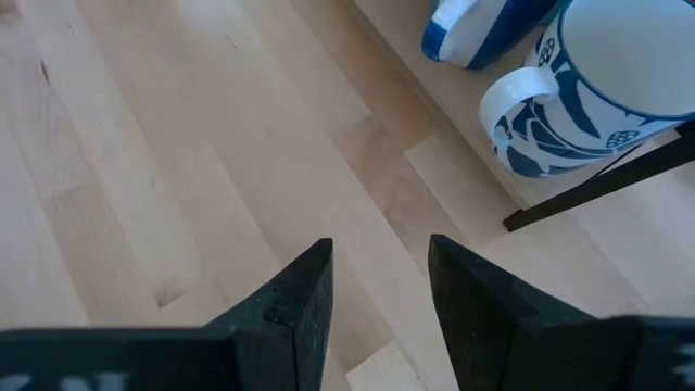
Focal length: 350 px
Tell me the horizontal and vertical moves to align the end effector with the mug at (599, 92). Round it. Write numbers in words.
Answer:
right: four inches and up: two inches
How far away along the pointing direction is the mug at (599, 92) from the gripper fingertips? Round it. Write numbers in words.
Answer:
three inches
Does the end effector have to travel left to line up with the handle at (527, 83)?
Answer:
nope
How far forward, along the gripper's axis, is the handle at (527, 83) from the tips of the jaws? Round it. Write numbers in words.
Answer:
four inches
